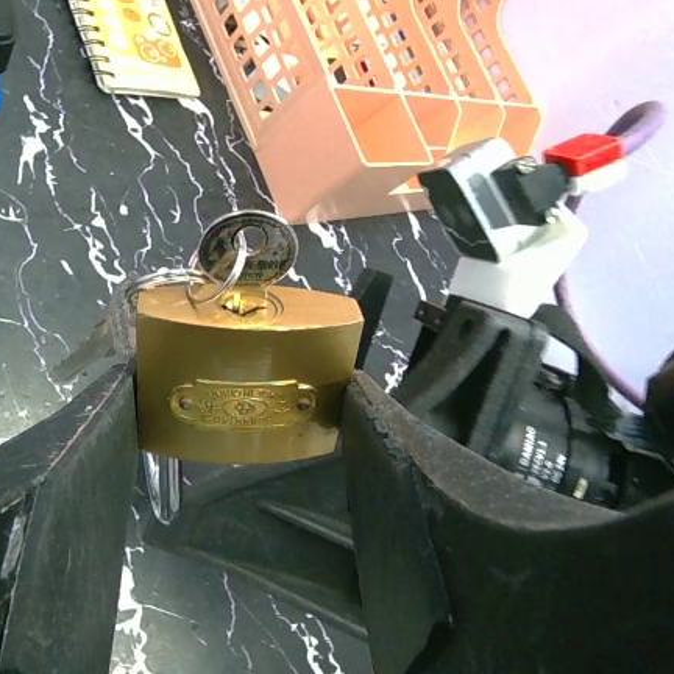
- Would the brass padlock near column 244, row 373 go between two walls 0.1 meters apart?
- yes
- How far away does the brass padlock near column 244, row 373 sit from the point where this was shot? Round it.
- Around 13 centimeters.
